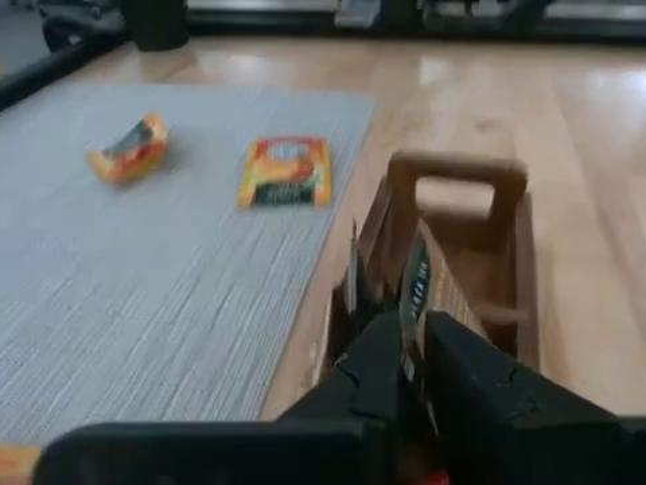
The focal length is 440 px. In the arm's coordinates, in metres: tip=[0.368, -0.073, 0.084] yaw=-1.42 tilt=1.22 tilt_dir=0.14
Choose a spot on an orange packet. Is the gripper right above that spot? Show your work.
Orange packet: at (287, 169)
Spot straight below the gripper: (389, 478)
Offset right in the picture ≈ -0.068 m
Offset up in the picture ≈ 0.216 m
Picture right, in the arm's axes = (cos(yaw), sin(yaw)) = (cos(-1.42), sin(-1.42)) = (0.150, -0.989)
Picture up, in the arm's axes = (-sin(yaw), cos(yaw)) = (0.989, 0.150)
Move = offset right × picture right + offset up × picture up = -0.068 × (0.150, -0.989) + 0.216 × (0.989, 0.150) = (0.203, 0.100) m
New position = tip + move = (0.368, -0.073) + (0.203, 0.100) = (0.571, 0.027) m
Length of the move = √(0.203² + 0.100²) = 0.226 m
Lined up (within 0.02 m)? 0.226 ≥ 0.02, so no
